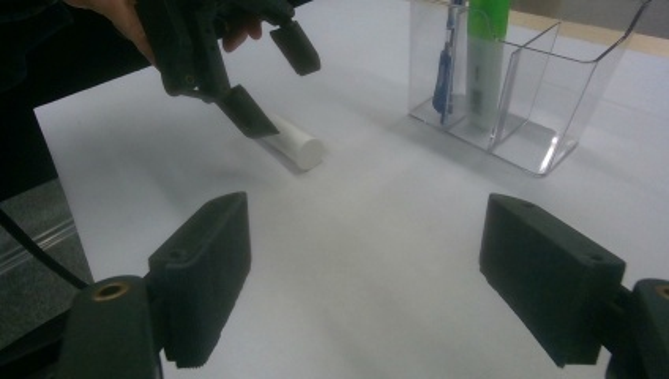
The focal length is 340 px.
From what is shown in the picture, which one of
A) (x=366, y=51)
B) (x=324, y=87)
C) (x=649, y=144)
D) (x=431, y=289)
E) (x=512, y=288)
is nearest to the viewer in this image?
(x=512, y=288)

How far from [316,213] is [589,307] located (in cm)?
18.6

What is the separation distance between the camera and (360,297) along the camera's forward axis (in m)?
0.20

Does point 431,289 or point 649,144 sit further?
point 649,144

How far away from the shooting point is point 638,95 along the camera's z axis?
293 mm

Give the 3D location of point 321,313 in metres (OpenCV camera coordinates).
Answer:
(-0.007, 0.069, 0.191)

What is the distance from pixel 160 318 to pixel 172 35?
0.17 metres

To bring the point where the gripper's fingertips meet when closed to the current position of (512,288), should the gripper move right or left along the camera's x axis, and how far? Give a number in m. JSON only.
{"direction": "right", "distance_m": 0.037}

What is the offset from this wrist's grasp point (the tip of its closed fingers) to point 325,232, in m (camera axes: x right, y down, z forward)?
(-0.014, 0.022, 0.117)

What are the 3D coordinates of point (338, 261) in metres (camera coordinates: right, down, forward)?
(0.003, 0.045, 0.214)

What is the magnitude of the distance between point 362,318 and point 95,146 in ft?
1.02

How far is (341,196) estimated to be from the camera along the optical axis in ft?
0.83

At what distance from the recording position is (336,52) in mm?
415

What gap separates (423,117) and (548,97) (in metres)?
0.11

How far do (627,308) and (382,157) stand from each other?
0.22 meters

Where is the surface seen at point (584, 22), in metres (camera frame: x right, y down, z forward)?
(0.161, -0.107, 0.219)

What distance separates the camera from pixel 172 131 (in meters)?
0.34

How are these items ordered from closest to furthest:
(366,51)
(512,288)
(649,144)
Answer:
1. (512,288)
2. (649,144)
3. (366,51)

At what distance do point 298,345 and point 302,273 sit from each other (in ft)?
0.14

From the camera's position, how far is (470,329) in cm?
17.6

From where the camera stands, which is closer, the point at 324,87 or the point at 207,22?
the point at 207,22

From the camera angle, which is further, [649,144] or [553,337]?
[649,144]

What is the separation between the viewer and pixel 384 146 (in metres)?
0.29

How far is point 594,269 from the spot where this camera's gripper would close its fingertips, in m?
0.06

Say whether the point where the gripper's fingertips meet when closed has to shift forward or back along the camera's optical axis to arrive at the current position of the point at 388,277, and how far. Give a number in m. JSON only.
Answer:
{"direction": "forward", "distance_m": 0.090}

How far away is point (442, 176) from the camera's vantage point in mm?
254

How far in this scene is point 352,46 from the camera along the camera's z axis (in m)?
0.42
